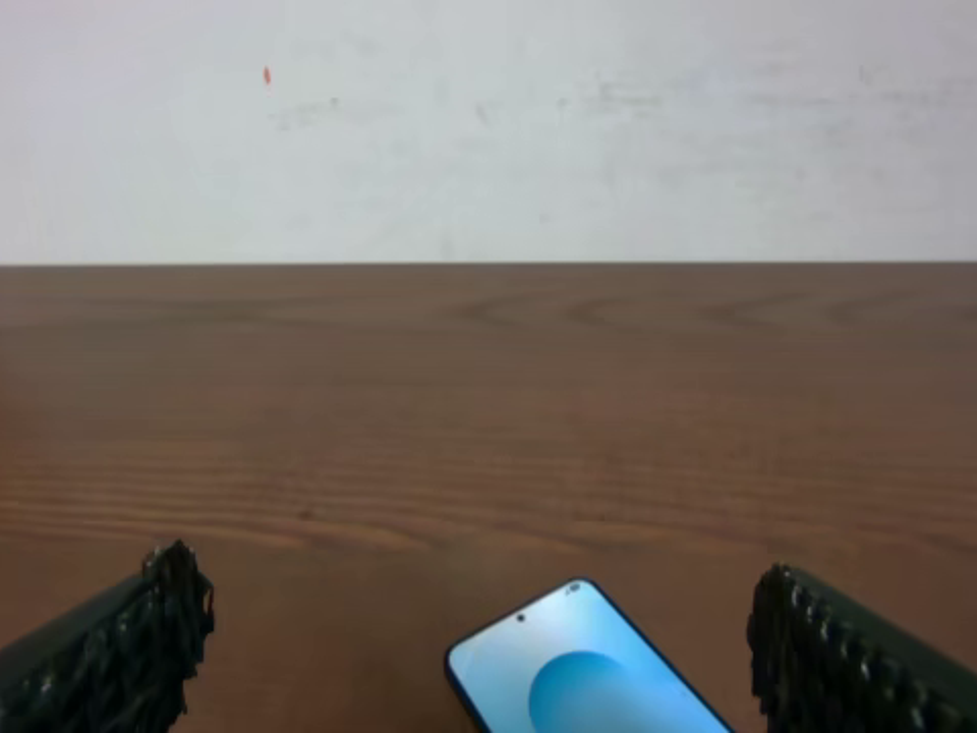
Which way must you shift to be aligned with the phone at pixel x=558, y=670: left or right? right
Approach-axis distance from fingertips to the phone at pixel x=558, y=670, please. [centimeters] 10.5 centimeters
